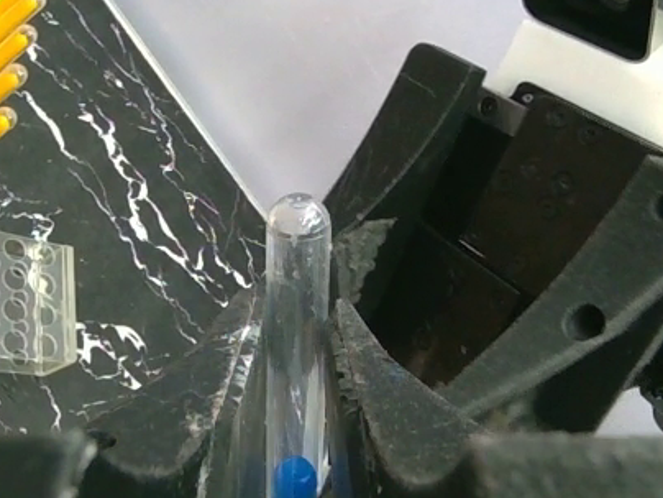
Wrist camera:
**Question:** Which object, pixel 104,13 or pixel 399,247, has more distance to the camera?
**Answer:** Pixel 104,13.

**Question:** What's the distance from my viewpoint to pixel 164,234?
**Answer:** 0.563m.

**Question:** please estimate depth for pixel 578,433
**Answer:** 0.192m.

